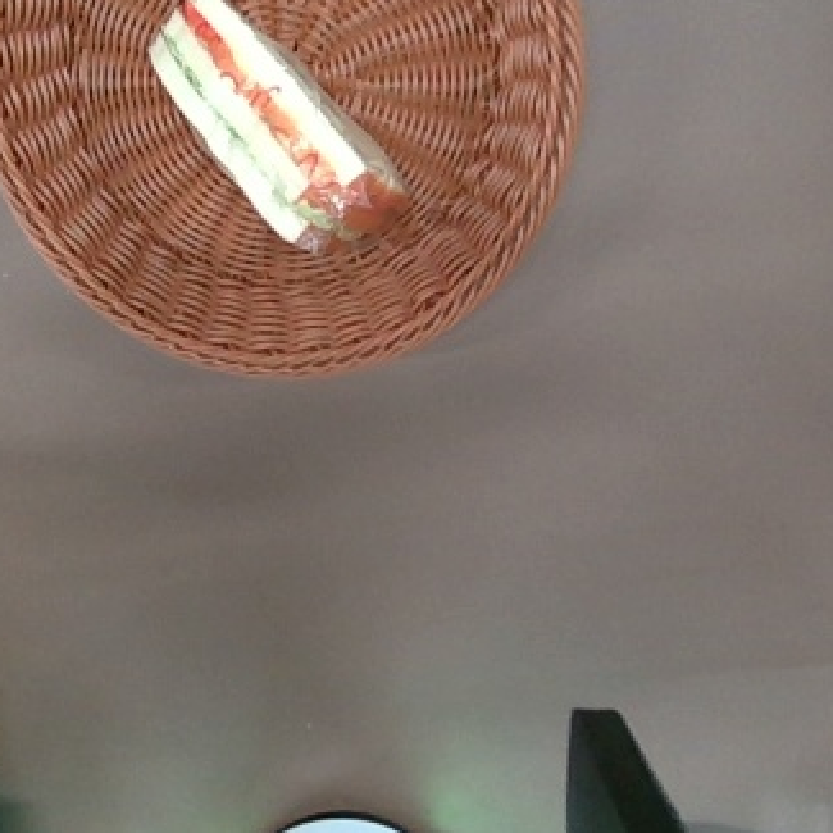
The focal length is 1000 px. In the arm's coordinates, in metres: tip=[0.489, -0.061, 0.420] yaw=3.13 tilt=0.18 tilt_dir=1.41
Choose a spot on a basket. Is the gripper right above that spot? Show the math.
Basket: pixel (83, 203)
Where the gripper would land: (350, 249)
Error right in the image ~ -0.140 m
Error up in the image ~ 0.028 m
Image right, in the arm's axes = (cos(yaw), sin(yaw)) = (cos(3.13), sin(3.13)) = (-1.000, 0.012)
Image up, in the arm's axes = (-sin(yaw), cos(yaw)) = (-0.012, -1.000)
Move = error right * image right + error up * image up = -0.140 * (-1.000, 0.012) + 0.028 * (-0.012, -1.000) = (0.140, -0.030) m
Target = tip + move = (0.489, -0.061) + (0.140, -0.030) = (0.629, -0.091) m
Distance to move = sqrt(0.140**2 + (-0.030)**2) = 0.143 m
Lined up (within 0.02 m)? 0.143 >= 0.02, so no
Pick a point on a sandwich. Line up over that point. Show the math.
Sandwich: pixel (267, 116)
Where the gripper would land: (350, 249)
Error right in the image ~ -0.034 m
Error up in the image ~ 0.076 m
Image right, in the arm's axes = (cos(yaw), sin(yaw)) = (cos(3.13), sin(3.13)) = (-1.000, 0.012)
Image up, in the arm's axes = (-sin(yaw), cos(yaw)) = (-0.012, -1.000)
Move = error right * image right + error up * image up = -0.034 * (-1.000, 0.012) + 0.076 * (-0.012, -1.000) = (0.033, -0.076) m
Target = tip + move = (0.489, -0.061) + (0.033, -0.076) = (0.522, -0.137) m
Distance to move = sqrt(0.033**2 + (-0.076)**2) = 0.083 m
Already lined up (within 0.02 m)? 0.083 >= 0.02, so no
